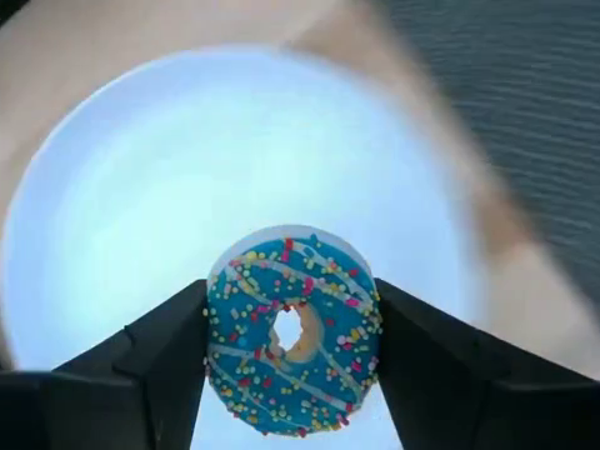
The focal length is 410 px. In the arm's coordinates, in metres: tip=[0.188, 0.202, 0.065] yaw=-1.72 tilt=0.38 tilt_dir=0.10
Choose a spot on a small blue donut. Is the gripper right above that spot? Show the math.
Small blue donut: at (291, 269)
Spot straight below the gripper: (291, 299)
Gap right in the image ≈ 0.000 m
Gap up in the image ≈ 0.010 m
Image right, in the arm's axes = (cos(yaw), sin(yaw)) = (cos(-1.72), sin(-1.72)) = (-0.149, -0.989)
Image up, in the arm's axes = (-sin(yaw), cos(yaw)) = (0.989, -0.149)
Move = gap right × image right + gap up × image up = 0.000 × (-0.149, -0.989) + 0.010 × (0.989, -0.149) = (0.010, -0.001) m
New position = tip + move = (0.188, 0.202) + (0.010, -0.001) = (0.198, 0.201) m
Length of the move = √(0.010² + (-0.001)²) = 0.010 m
Lined up (within 0.02 m)? 0.010 < 0.02, so yes
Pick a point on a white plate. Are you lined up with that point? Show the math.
White plate: at (239, 139)
Spot straight below the gripper: (291, 299)
Gap right in the image ≈ -0.020 m
Gap up in the image ≈ 0.056 m
Image right, in the arm's axes = (cos(yaw), sin(yaw)) = (cos(-1.72), sin(-1.72)) = (-0.149, -0.989)
Image up, in the arm's axes = (-sin(yaw), cos(yaw)) = (0.989, -0.149)
Move = gap right × image right + gap up × image up = -0.020 × (-0.149, -0.989) + 0.056 × (0.989, -0.149) = (0.058, 0.011) m
New position = tip + move = (0.188, 0.202) + (0.058, 0.011) = (0.246, 0.213) m
Length of the move = √(0.058² + 0.011²) = 0.059 m
Lined up (within 0.02 m)? 0.059 ≥ 0.02, so no
